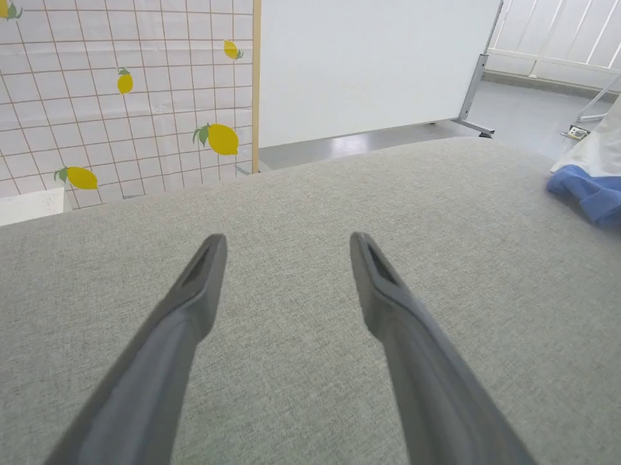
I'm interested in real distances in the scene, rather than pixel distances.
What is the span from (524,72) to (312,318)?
368.5cm

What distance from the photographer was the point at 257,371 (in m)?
0.156

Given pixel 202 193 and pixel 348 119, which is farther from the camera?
pixel 348 119

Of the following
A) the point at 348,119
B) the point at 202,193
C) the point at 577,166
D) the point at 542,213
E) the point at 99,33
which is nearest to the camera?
the point at 202,193

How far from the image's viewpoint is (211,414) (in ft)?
0.451

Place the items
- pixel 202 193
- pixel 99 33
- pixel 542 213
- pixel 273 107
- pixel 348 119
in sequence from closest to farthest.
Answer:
pixel 202 193 < pixel 542 213 < pixel 99 33 < pixel 273 107 < pixel 348 119

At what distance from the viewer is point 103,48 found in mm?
543

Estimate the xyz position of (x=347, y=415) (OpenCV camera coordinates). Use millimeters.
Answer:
(16, 83, 147)

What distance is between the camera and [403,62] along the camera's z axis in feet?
3.895

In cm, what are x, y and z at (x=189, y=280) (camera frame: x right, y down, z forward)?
(-3.4, 1.3, 8.6)

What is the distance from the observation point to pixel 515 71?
295.7 centimetres

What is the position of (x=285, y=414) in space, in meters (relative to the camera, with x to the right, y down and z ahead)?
(-0.011, 0.082, 0.143)

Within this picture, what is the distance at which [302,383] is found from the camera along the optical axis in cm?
15.5

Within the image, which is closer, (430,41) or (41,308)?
(41,308)

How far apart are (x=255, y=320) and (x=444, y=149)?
40.6 centimetres

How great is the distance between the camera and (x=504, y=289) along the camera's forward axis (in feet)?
0.746

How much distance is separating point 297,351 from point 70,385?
0.361ft

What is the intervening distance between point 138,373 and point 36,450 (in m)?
0.112

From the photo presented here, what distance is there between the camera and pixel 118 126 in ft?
2.087

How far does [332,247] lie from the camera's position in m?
0.240

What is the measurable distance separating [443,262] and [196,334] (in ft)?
0.671

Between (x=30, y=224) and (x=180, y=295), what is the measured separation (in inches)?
9.65

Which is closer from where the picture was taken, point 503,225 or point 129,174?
point 503,225
